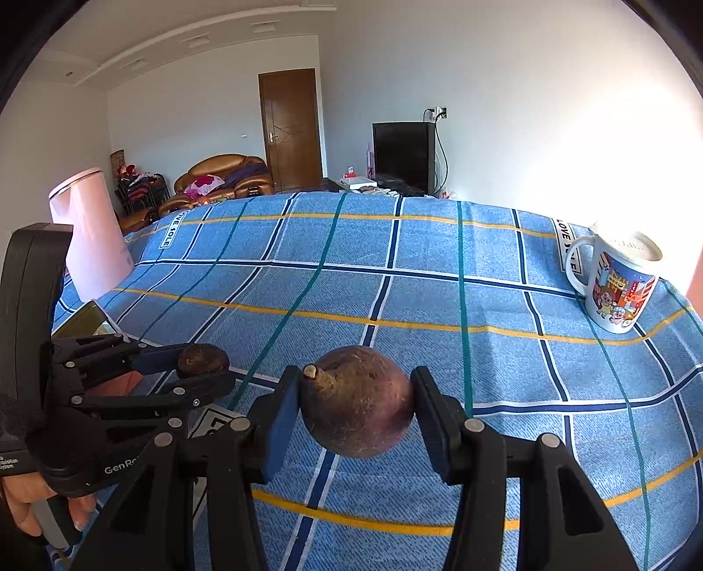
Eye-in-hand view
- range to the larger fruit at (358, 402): 89 millimeters.
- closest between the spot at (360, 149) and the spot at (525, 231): The spot at (525, 231).
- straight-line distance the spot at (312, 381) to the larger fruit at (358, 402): 19 millimeters.
